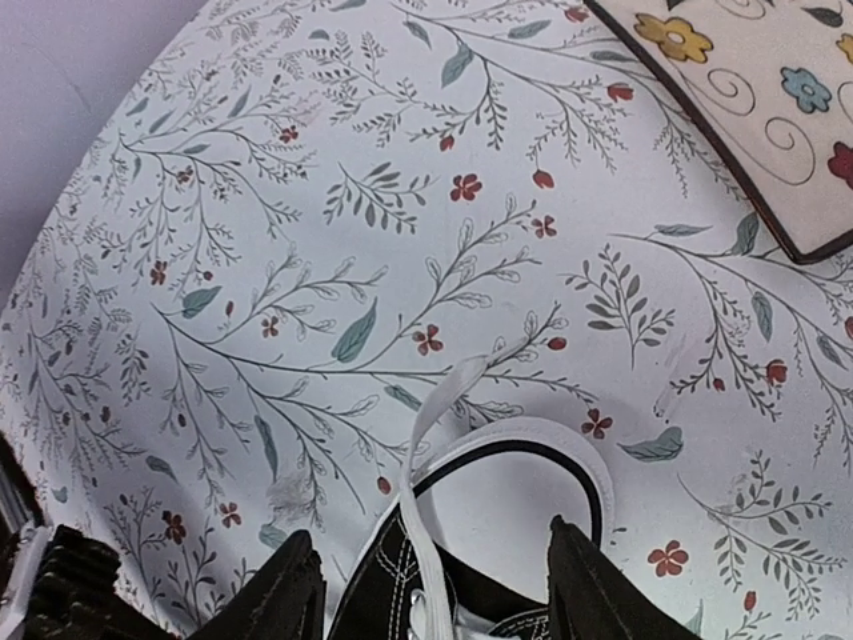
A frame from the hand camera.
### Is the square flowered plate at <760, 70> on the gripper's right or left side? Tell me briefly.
right

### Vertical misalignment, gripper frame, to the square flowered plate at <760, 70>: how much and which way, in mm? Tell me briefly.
Around 137 millimetres up, I think.

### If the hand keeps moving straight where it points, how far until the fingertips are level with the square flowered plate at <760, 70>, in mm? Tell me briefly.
Close to 166 millimetres.

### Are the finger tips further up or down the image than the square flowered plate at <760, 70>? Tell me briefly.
In the image, the finger tips appear further down.

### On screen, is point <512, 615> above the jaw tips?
No.

